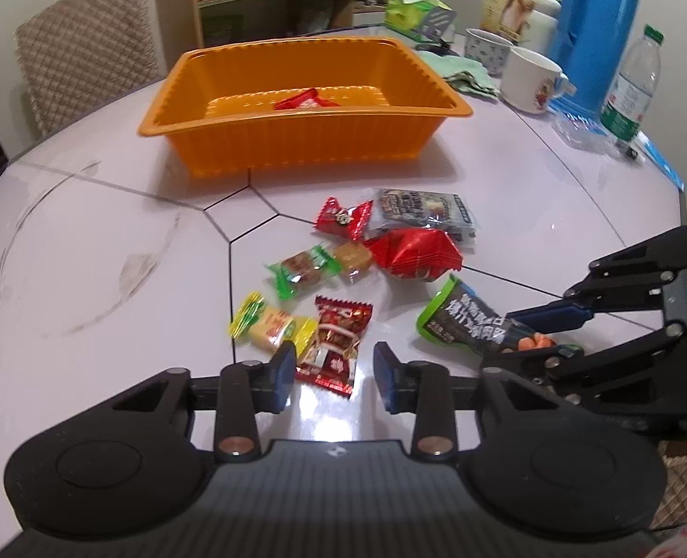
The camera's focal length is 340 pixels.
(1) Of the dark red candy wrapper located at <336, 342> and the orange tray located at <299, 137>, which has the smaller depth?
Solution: The dark red candy wrapper
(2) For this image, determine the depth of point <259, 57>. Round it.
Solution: 34 centimeters
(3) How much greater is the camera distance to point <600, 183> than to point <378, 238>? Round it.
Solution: 11 centimeters
